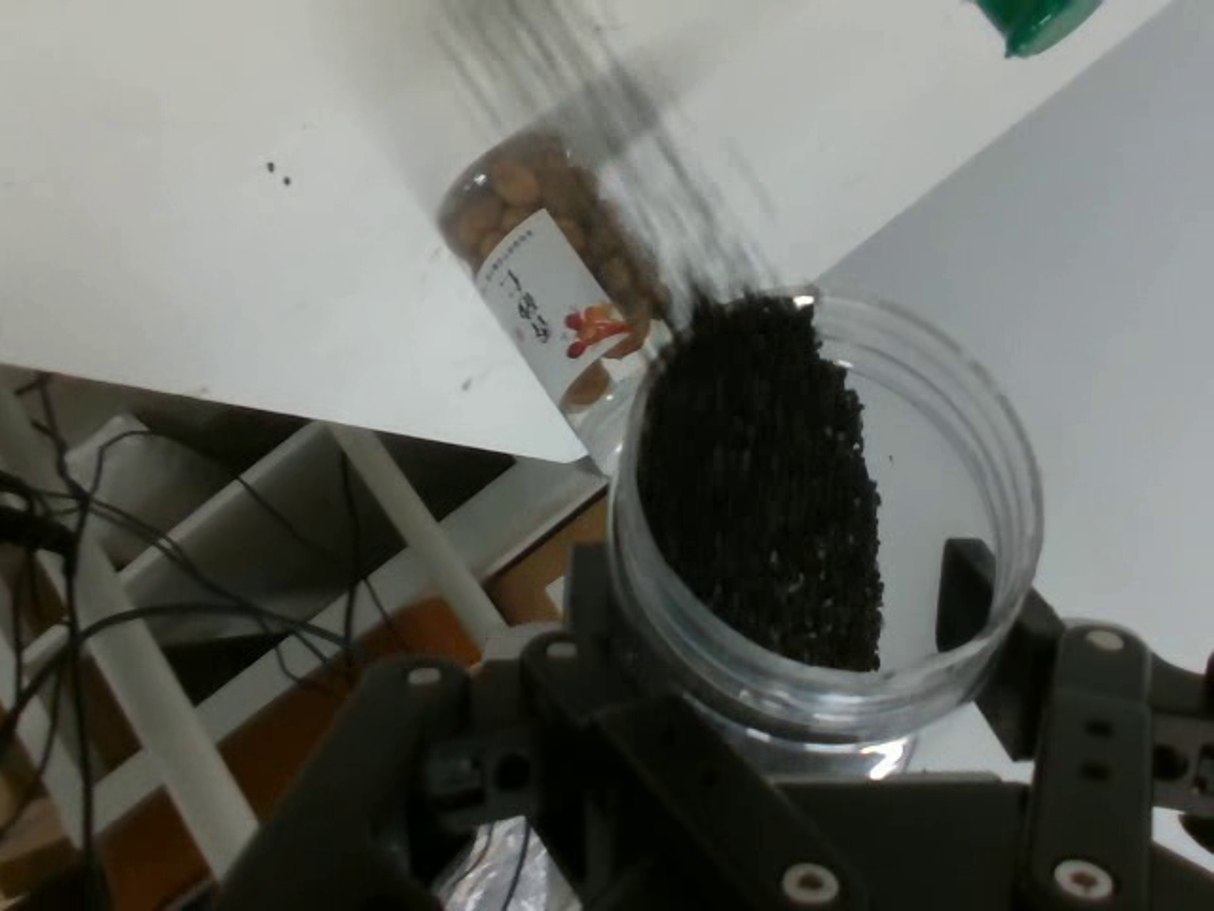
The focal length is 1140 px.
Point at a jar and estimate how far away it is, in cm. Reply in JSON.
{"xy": [566, 283], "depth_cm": 40.7}
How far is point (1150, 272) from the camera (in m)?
0.850
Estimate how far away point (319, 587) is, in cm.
155.2
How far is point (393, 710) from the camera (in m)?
0.131
